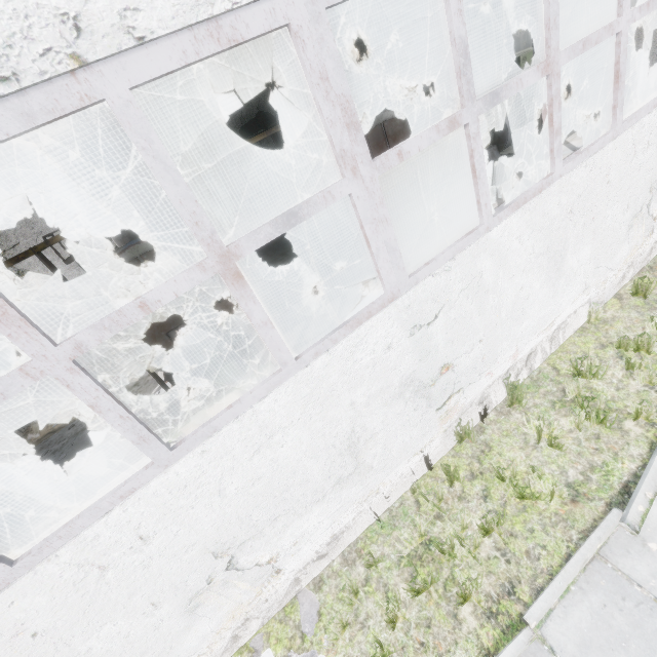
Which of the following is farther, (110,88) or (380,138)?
(380,138)

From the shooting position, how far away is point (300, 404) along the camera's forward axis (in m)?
3.22

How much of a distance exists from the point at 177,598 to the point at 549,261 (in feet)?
19.5

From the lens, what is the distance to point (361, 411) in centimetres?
366

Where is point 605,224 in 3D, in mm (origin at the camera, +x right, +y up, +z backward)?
(4162, 1567, -4941)

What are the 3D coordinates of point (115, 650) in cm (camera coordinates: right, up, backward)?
(-199, -300, -306)

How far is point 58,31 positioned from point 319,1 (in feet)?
5.31

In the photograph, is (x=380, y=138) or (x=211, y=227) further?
(x=380, y=138)

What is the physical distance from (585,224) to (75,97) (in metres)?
5.83

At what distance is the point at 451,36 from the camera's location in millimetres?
2863

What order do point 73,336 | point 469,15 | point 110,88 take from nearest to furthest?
point 110,88, point 73,336, point 469,15

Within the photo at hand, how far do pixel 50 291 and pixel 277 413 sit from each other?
752 inches

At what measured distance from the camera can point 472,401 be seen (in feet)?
15.4

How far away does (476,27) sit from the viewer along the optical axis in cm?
979

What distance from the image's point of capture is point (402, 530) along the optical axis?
4207 millimetres

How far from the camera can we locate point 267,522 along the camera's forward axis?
3.49 meters

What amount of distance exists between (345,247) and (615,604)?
11.4 metres

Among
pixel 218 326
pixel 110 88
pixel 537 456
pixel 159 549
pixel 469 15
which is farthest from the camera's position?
pixel 469 15

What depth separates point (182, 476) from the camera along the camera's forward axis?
9.32ft

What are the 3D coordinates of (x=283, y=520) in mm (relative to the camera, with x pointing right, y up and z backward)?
(-490, -2113, -3605)

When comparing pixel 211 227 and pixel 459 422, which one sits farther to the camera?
pixel 459 422

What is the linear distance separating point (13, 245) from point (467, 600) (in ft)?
69.1

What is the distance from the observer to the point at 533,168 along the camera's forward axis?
11477 millimetres
